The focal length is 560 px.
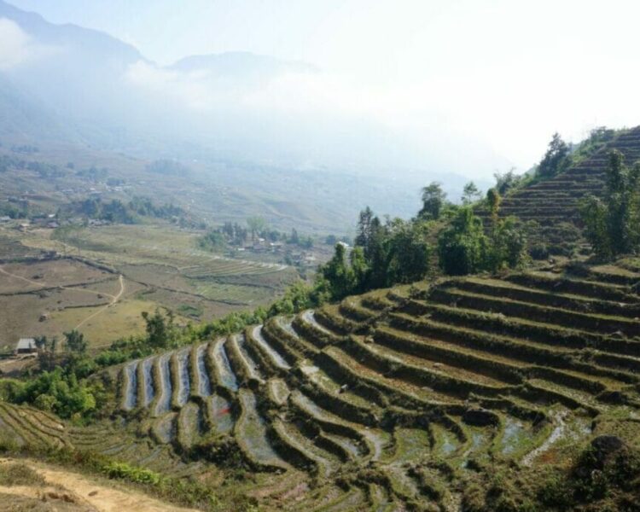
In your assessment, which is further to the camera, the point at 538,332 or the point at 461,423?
the point at 538,332

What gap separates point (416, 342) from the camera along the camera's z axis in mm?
28516

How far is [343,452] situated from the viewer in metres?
21.8

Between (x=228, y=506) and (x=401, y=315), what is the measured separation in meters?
16.9

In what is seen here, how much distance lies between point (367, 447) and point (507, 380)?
23.0 feet

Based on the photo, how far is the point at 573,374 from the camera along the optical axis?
23031 millimetres

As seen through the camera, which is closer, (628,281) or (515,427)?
(515,427)

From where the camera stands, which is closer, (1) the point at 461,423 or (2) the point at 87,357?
(1) the point at 461,423

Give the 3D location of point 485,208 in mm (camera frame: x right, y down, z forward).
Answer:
(16998, -4875, 57750)

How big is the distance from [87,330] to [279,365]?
4487 cm

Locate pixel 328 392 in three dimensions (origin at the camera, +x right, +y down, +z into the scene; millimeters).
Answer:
(386, 6482, 26719)

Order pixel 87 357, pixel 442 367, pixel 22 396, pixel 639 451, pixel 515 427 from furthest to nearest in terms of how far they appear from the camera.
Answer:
pixel 87 357, pixel 22 396, pixel 442 367, pixel 515 427, pixel 639 451

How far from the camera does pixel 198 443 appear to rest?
82.6 ft

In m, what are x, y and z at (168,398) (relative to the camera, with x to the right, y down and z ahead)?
(-8.89, 8.39, 32.94)

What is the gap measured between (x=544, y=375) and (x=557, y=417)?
321 cm

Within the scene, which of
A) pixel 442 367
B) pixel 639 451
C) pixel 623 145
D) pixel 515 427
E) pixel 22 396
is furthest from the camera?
pixel 623 145

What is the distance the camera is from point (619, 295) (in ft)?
90.7

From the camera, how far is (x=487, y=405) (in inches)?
878

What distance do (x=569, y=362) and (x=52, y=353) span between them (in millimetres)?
44646

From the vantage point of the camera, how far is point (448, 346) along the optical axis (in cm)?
2794

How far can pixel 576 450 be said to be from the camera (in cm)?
1664

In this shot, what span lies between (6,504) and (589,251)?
42.0 meters

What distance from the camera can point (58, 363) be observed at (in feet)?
161
